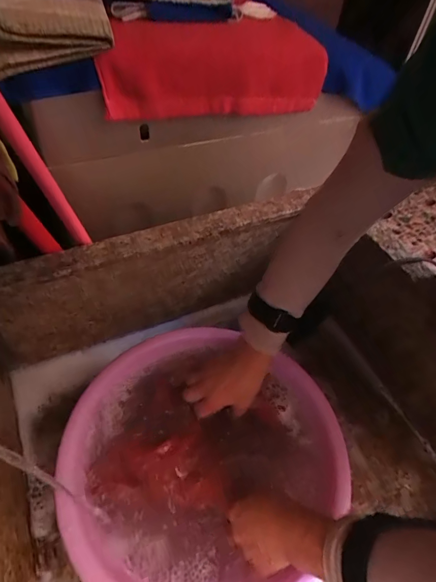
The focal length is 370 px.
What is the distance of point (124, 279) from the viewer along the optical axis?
54.1cm

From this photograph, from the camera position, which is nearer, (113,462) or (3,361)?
(113,462)

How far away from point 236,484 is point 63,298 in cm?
33.1

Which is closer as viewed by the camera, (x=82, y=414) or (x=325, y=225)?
(x=325, y=225)

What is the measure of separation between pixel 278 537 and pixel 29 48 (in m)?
0.536

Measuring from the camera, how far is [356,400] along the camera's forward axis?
612 mm

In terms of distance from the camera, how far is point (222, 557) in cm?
41.0

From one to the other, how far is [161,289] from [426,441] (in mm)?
477

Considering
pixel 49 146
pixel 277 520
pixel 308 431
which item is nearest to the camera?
pixel 277 520

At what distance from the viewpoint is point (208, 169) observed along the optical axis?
57.8cm

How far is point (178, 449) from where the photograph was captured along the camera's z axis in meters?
0.467

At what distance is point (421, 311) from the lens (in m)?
0.511

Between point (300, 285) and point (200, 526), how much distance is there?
297 mm

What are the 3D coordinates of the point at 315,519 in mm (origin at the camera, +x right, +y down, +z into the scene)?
(89, 209, 339)

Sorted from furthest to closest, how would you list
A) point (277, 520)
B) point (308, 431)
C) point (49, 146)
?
point (308, 431) → point (49, 146) → point (277, 520)

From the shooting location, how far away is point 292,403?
1.696 ft

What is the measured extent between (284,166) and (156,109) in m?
0.261

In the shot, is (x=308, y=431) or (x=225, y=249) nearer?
(x=308, y=431)

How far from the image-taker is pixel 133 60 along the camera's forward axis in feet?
1.385

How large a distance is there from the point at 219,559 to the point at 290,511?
0.376 feet

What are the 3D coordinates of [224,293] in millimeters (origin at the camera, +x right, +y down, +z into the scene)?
(13, 5, 683)

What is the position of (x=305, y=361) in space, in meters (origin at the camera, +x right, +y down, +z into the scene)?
(0.149, 0.120, 0.632)

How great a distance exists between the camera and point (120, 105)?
0.434m
